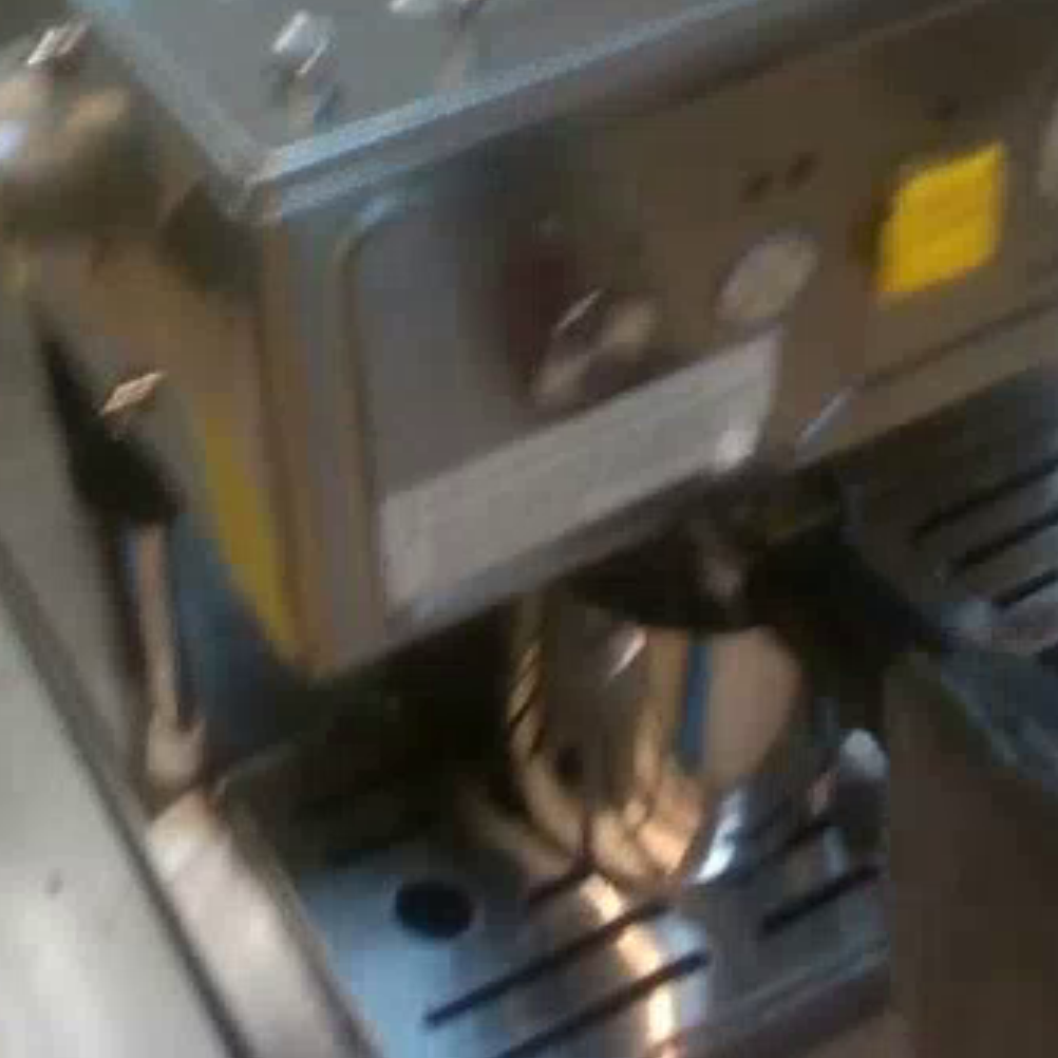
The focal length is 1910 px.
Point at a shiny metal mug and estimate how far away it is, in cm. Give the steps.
Pixel: (669, 749)
Endpoints: (509, 724), (818, 778)
Apparent size = √((818 − 509)² + (778 − 724)²) = 314 px
Real size ≈ 7.3 cm
Distance from the camera = focal length × real size / apparent size = 1910 × 7.3 / 314 = 44.4 cm
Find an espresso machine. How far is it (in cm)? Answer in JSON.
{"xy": [565, 71], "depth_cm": 24.1}
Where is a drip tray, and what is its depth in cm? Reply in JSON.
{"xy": [489, 964], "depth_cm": 44.1}
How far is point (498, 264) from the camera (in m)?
0.253
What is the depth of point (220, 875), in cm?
47.0
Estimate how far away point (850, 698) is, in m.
0.328
